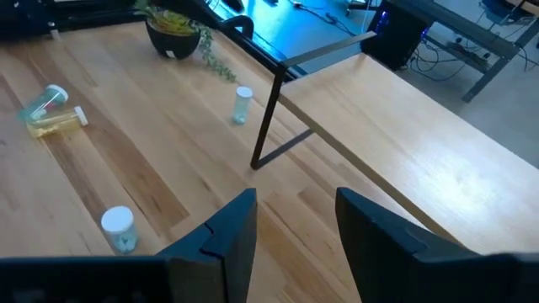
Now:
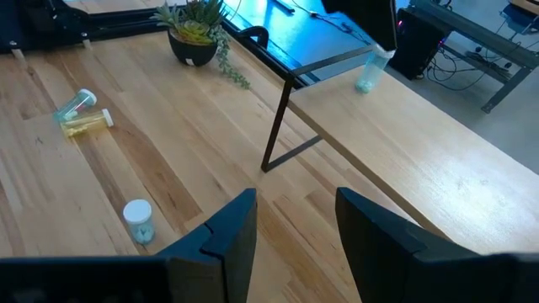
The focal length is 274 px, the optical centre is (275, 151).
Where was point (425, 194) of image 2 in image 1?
[425, 190]
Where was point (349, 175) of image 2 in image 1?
[342, 170]
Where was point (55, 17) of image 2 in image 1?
[16, 4]
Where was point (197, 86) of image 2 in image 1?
[179, 79]
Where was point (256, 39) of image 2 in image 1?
[241, 29]
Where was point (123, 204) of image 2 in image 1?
[101, 212]
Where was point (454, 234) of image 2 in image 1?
[456, 230]
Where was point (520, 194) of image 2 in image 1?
[517, 187]
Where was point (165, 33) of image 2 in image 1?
[142, 23]
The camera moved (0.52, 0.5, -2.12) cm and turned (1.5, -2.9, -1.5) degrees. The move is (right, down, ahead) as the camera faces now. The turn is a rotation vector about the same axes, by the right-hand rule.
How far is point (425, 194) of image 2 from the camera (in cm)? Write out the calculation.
In image 1: (425, 190)
Lens distortion: small
Corrected for the turn = (425, 190) rotated by (-1.5, 2.9, 1.5) degrees = (443, 203)
Parallax in x = 443 - 425 = 18 px
Pixels from centre = 443 - 275 = 168 px
Depth = (focal length * move right - pixels from centre * move ahead) / parallax = (274 * 0.52 - 168 * (-2.12)) / 18 = (142.48 - (-356.16)) / 18 = 498.64 / 18 = 27.7 cm
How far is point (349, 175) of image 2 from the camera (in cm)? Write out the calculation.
In image 1: (342, 170)
Lens distortion: small
Corrected for the turn = (342, 170) rotated by (-1.5, 2.9, 1.5) degrees = (356, 179)
Parallax in x = 356 - 349 = 7 px, too small to triangulate
Depth by eye ~ 47.8 cm
